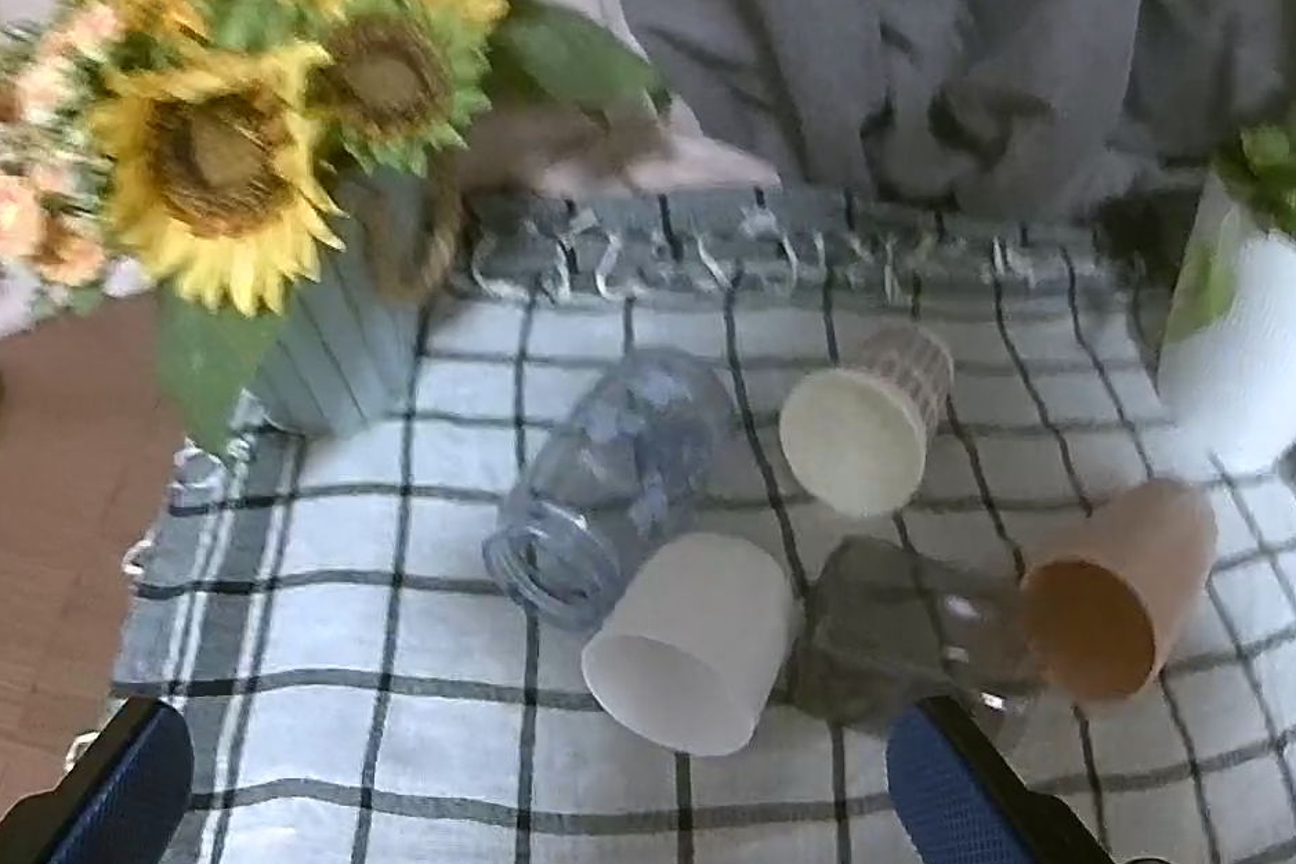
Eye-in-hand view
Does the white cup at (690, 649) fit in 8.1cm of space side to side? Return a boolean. true
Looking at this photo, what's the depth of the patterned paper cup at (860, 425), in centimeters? 36.3cm
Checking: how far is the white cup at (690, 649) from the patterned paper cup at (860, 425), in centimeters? 15.2cm
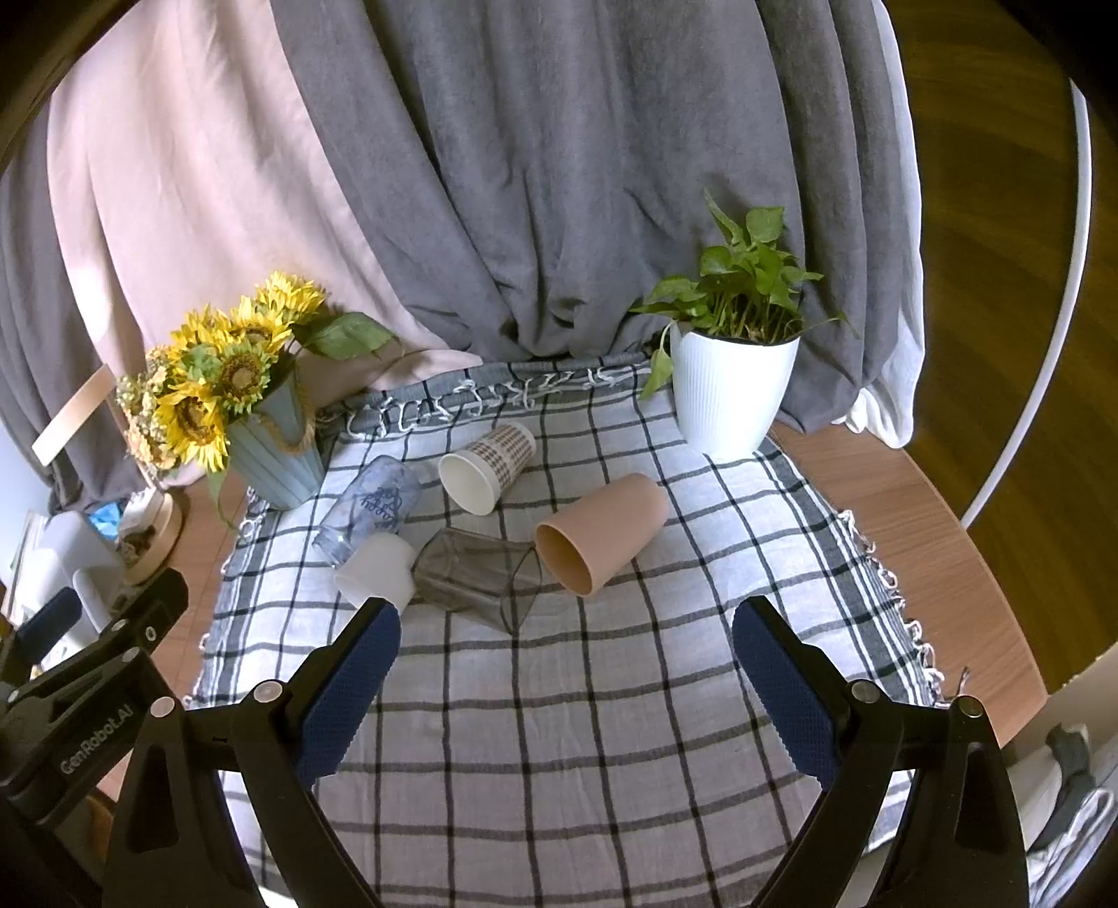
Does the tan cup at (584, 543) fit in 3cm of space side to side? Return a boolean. false
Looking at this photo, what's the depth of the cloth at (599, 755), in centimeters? 26.3cm
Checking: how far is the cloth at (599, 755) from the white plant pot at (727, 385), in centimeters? 34.1cm
